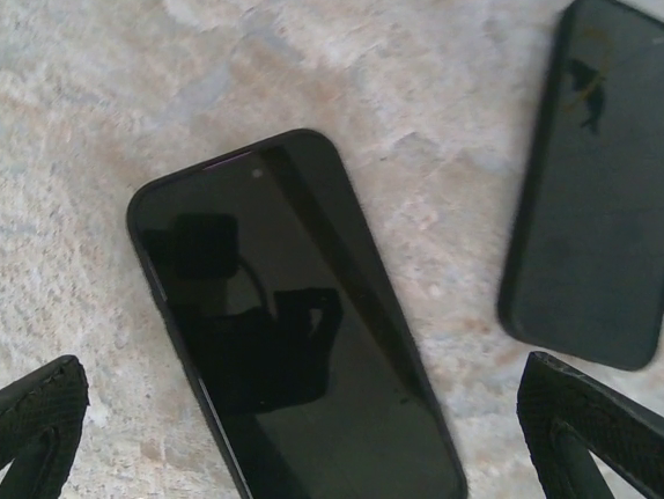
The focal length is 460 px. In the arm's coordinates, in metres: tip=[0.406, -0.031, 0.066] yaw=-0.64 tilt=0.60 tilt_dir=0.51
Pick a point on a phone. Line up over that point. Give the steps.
Phone: at (257, 250)
Spot straight below the gripper: (257, 334)
Gap right in the picture: about 0.000 m
Gap up in the picture: about 0.027 m
Picture right, in the arm's axes = (cos(yaw), sin(yaw)) = (cos(-0.64), sin(-0.64)) = (0.802, -0.597)
Picture up, in the arm's axes = (-sin(yaw), cos(yaw)) = (0.597, 0.802)
Move = gap right * picture right + gap up * picture up = 0.000 * (0.802, -0.597) + 0.027 * (0.597, 0.802) = (0.016, 0.022) m
New position = tip + move = (0.406, -0.031) + (0.016, 0.022) = (0.422, -0.009) m
Distance to move = sqrt(0.016^2 + 0.022^2) = 0.027 m
Lined up already (within 0.02 m)? 0.027 >= 0.02, so no
